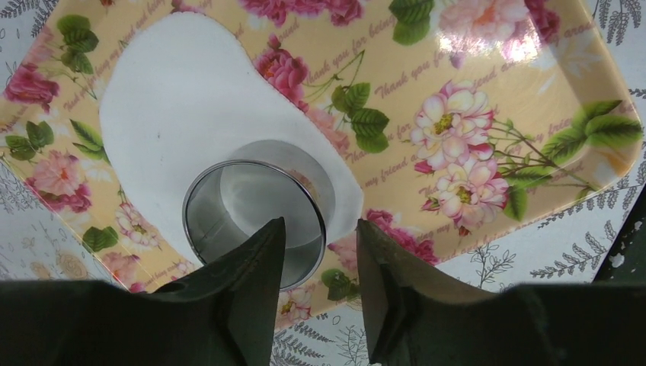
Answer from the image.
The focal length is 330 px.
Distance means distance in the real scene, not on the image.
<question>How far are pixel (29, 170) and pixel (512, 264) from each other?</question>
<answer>Roughly 30.5 cm.</answer>
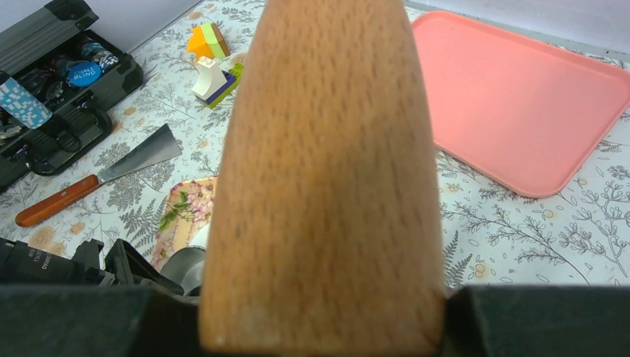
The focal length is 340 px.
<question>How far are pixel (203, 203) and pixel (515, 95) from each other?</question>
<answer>Roughly 42.1 cm.</answer>
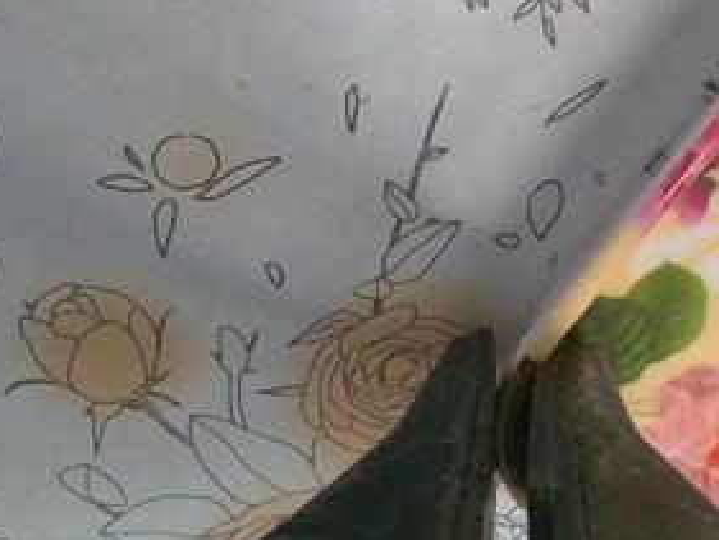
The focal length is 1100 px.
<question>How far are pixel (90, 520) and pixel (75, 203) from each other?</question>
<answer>Roughly 5.3 cm.</answer>
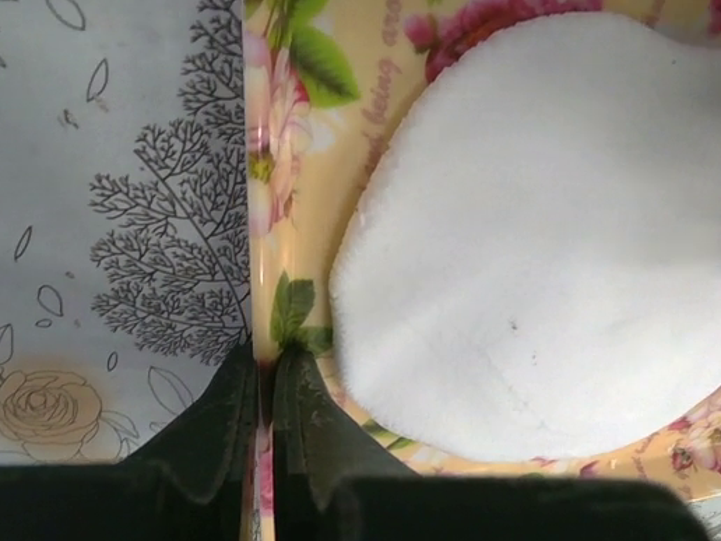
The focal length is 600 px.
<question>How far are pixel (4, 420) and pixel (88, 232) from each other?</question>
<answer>Roughly 5.9 cm.</answer>
